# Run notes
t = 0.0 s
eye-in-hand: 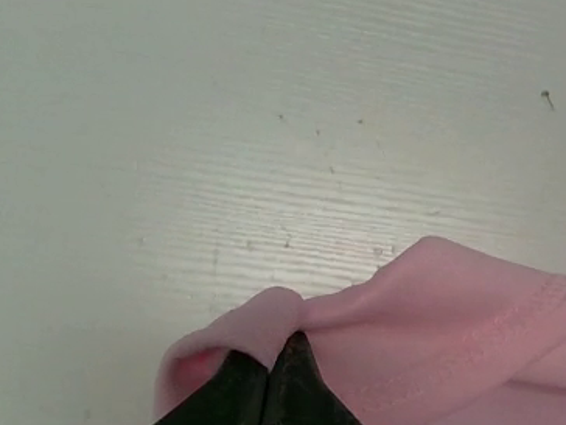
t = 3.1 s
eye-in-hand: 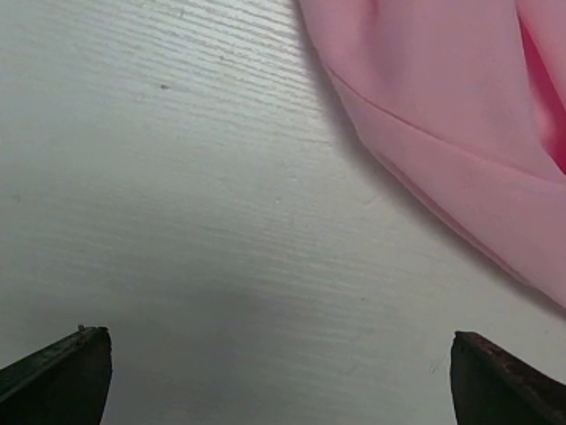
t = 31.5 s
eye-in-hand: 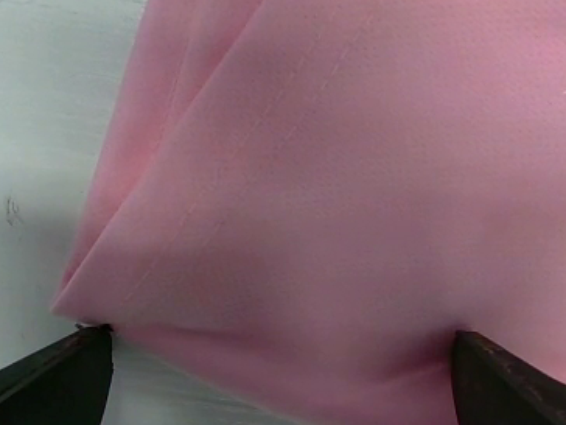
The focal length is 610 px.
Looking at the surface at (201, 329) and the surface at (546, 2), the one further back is the surface at (201, 329).
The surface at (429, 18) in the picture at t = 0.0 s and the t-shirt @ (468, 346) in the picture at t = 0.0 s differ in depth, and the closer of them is the t-shirt @ (468, 346) in the picture at t = 0.0 s.
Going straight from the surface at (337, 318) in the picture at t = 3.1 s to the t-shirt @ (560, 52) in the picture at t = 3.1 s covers 14.1 cm.
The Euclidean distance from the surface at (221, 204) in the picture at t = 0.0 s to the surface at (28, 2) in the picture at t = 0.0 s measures 13.5 cm.
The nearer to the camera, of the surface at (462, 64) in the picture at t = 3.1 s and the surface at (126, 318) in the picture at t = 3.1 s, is the surface at (462, 64) in the picture at t = 3.1 s.
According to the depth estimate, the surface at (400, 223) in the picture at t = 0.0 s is 28.1 cm from the camera.
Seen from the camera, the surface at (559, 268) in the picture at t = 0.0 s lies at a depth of 27.4 cm.
